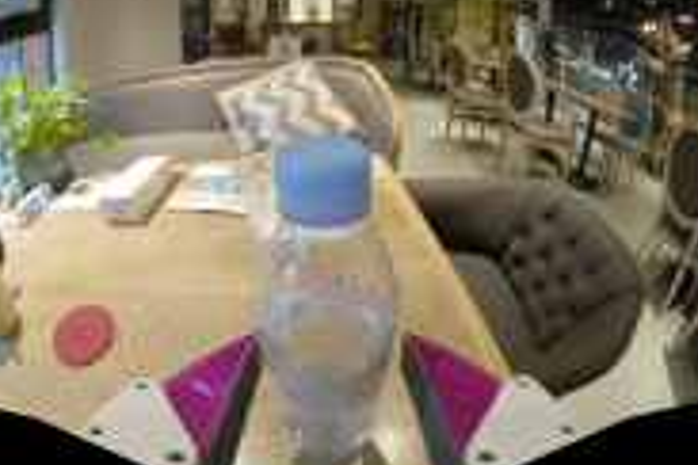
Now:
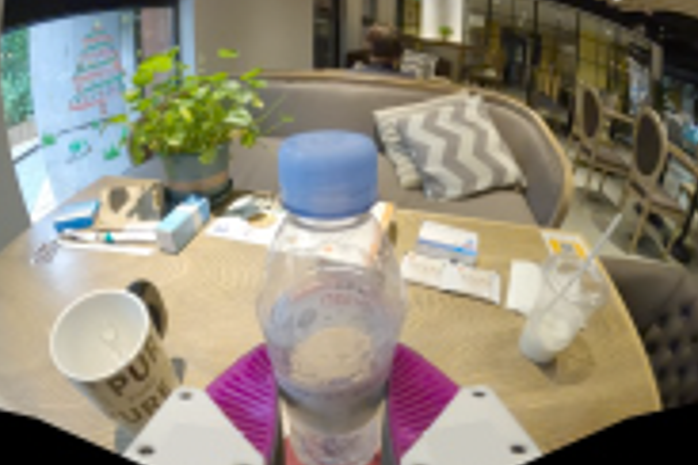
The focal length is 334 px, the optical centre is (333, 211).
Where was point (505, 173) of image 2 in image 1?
[338, 126]
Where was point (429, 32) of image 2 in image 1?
[297, 15]
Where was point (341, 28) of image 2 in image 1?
[210, 24]
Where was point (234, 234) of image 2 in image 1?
[66, 204]
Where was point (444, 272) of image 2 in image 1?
[206, 199]
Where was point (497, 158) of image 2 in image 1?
[329, 114]
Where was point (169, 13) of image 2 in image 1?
[43, 38]
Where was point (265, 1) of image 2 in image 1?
[130, 11]
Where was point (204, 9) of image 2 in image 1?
[73, 29]
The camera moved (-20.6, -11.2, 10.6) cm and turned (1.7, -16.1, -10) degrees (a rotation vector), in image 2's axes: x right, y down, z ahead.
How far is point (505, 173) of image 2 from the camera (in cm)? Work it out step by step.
Match in image 1: (338, 126)
Lens distortion: too large to triangulate
Estimated depth ≈ 110.5 cm
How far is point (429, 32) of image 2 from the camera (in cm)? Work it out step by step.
Match in image 1: (297, 15)
Lens distortion: too large to triangulate
Estimated depth ≈ 436.0 cm
